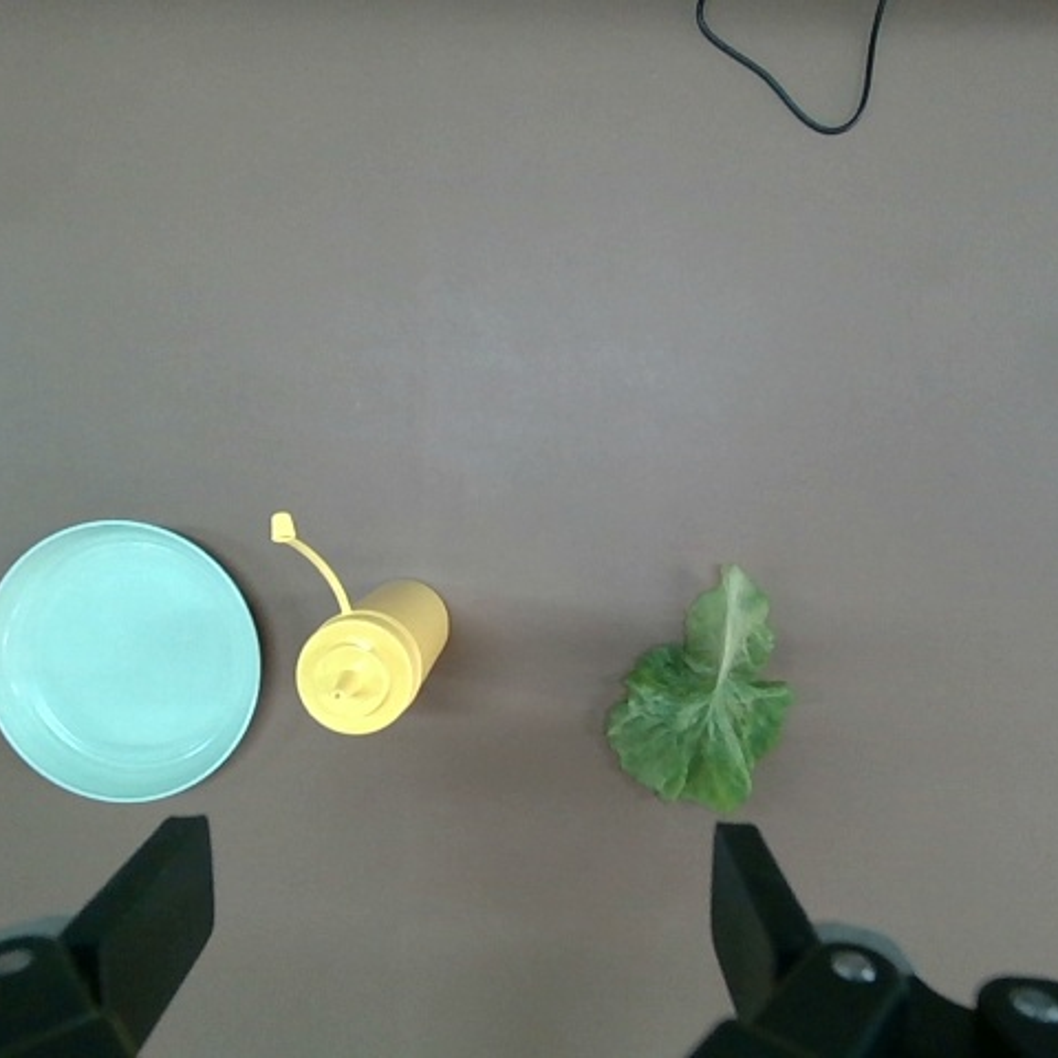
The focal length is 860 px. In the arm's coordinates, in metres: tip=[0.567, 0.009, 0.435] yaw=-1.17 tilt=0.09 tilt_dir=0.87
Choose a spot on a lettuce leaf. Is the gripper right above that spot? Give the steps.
Lettuce leaf: at (695, 717)
Where the gripper would land: (531, 593)
Offset right in the image ≈ 0.112 m
Offset up in the image ≈ -0.085 m
Image right, in the arm's axes = (cos(yaw), sin(yaw)) = (cos(-1.17), sin(-1.17)) = (0.390, -0.921)
Image up, in the arm's axes = (-sin(yaw), cos(yaw)) = (0.921, 0.390)
Move = offset right * image right + offset up * image up = 0.112 * (0.390, -0.921) + (-0.085) * (0.921, 0.390) = (-0.035, -0.136) m
Goal = tip + move = (0.567, 0.009) + (-0.035, -0.136) = (0.532, -0.127) m
Length of the move = sqrt((-0.035)^2 + (-0.136)^2) = 0.140 m
Lined up (within 0.02 m)? 0.140 >= 0.02, so no
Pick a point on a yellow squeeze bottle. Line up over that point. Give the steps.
Yellow squeeze bottle: at (362, 666)
Where the gripper would land: (531, 593)
Offset right in the image ≈ -0.083 m
Offset up in the image ≈ -0.018 m
Image right, in the arm's axes = (cos(yaw), sin(yaw)) = (cos(-1.17), sin(-1.17)) = (0.390, -0.921)
Image up, in the arm's axes = (-sin(yaw), cos(yaw)) = (0.921, 0.390)
Move = offset right * image right + offset up * image up = -0.083 * (0.390, -0.921) + (-0.018) * (0.921, 0.390) = (-0.049, 0.069) m
Goal = tip + move = (0.567, 0.009) + (-0.049, 0.069) = (0.518, 0.078) m
Length of the move = sqrt((-0.049)^2 + 0.069^2) = 0.085 m
Lined up before moving (within 0.02 m)? 0.085 >= 0.02, so no
